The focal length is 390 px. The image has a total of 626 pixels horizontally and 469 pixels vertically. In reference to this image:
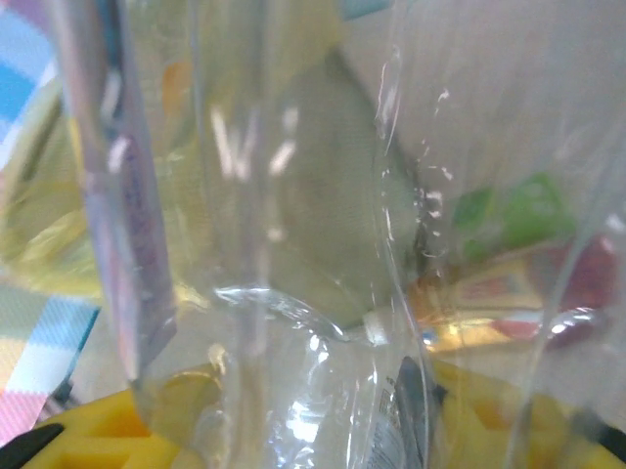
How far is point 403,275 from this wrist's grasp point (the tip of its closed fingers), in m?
0.135

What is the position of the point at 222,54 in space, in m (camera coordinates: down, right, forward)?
(-0.109, -0.052, 0.229)

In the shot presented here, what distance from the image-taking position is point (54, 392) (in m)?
0.732

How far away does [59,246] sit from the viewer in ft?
0.605

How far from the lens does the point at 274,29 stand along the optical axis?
234 millimetres

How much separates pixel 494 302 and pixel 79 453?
25.9 centimetres

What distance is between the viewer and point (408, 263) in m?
0.218

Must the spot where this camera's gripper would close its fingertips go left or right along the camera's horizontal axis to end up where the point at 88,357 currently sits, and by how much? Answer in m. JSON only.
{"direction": "left", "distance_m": 0.405}

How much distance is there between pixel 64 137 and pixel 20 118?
46.9cm

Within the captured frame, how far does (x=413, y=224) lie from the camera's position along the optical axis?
22.4 cm

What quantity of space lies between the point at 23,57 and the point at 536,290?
33.48 inches

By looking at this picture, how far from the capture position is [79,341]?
2.503ft

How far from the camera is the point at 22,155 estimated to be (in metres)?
0.309

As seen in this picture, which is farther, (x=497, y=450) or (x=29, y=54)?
(x=29, y=54)

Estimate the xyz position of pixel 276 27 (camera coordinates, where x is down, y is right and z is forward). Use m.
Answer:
(-0.128, -0.020, 0.235)

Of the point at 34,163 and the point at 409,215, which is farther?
the point at 34,163

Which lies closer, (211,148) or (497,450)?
(497,450)

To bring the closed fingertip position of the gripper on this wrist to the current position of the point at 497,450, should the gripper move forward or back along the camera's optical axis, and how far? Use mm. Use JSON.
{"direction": "back", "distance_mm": 39}

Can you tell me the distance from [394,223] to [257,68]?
0.124 meters

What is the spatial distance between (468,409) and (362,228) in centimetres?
16.1

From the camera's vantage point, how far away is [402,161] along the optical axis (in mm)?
234

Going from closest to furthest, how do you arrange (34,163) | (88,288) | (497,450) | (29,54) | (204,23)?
(497,450) < (88,288) < (204,23) < (34,163) < (29,54)

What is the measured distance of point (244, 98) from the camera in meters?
0.231

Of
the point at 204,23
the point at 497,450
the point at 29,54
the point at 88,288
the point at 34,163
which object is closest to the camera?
the point at 497,450

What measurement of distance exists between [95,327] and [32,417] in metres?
0.196

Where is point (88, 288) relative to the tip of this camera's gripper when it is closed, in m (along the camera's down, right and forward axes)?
(-0.007, -0.120, 0.112)

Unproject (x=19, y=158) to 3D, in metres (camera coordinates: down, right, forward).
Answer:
(-0.062, -0.233, 0.306)
